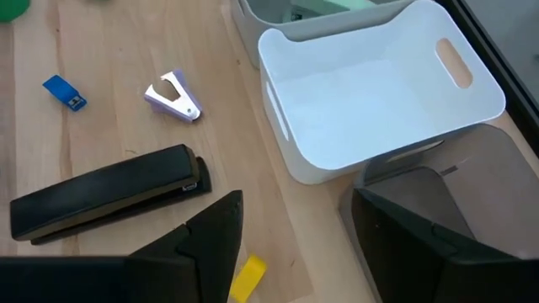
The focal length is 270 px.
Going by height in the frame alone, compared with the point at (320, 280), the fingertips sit higher.
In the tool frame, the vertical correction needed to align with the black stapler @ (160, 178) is 3.7 centimetres down.
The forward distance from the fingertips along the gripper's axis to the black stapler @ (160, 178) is 9.4 centimetres.
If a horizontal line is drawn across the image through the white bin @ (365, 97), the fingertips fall below it.
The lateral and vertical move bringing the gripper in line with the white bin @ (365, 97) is 10.1 centimetres to the right and 0.4 centimetres up.
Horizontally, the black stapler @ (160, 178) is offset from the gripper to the left.
